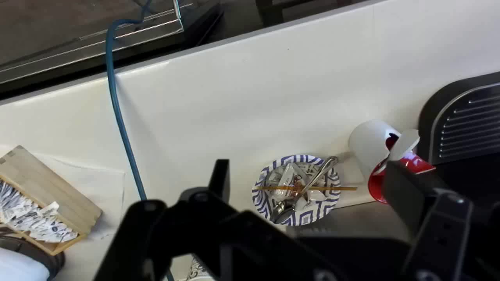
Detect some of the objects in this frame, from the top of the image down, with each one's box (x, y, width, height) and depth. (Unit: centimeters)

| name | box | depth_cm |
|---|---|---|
| red and white cup | [349, 120, 86, 84] | 41.8 |
| wooden box | [0, 146, 102, 109] | 44.5 |
| blue and white bowl | [252, 155, 89, 71] | 49.9 |
| metal spoon | [270, 156, 68, 68] | 49.8 |

